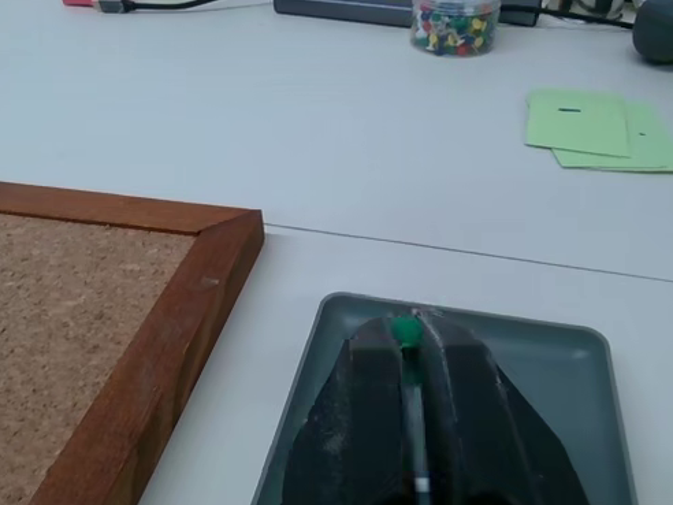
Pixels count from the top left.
the point at (282, 192) depth (cm)	24.5
the point at (30, 300)–the point at (442, 23) distance (cm)	30.8
closer to viewer the point at (513, 174) vs the point at (30, 300)	point at (30, 300)
estimated depth of the point at (233, 359) (cm)	17.2
farther of the point at (442, 23) and the point at (551, 392)	point at (442, 23)
the point at (215, 501) depth from viewpoint (cm)	13.6
